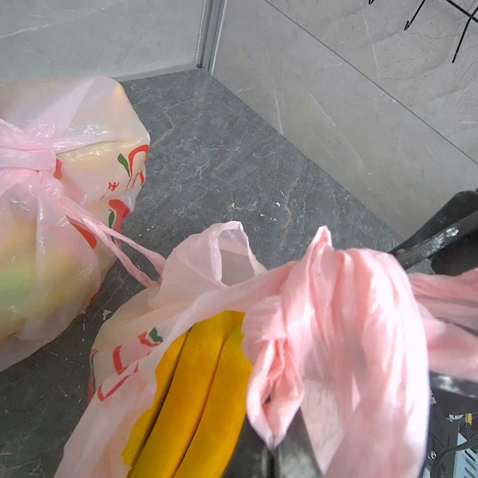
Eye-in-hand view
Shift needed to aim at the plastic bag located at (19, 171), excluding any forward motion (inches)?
7.7 left; 1.3 up
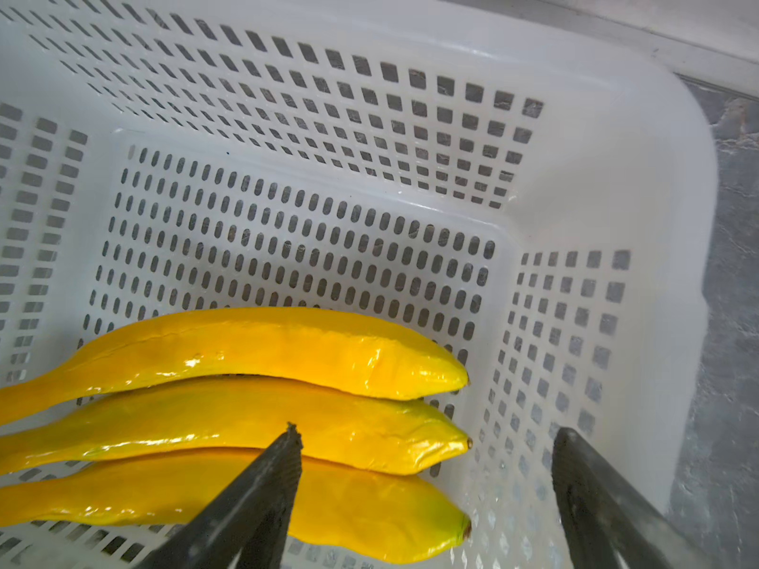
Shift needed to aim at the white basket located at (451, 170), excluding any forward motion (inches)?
0.5 right; 2.3 up
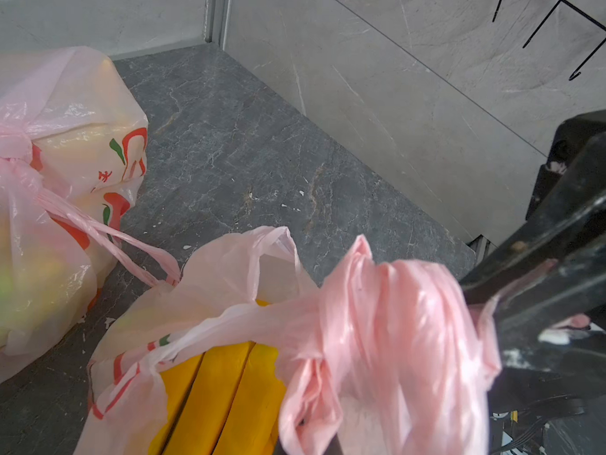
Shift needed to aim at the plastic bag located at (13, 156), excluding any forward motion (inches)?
8.0 left; 1.9 up
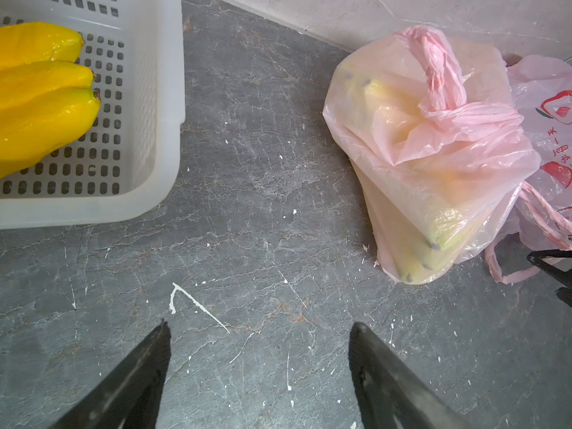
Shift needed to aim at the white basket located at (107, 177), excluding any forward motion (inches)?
5.6 left; 0.3 up
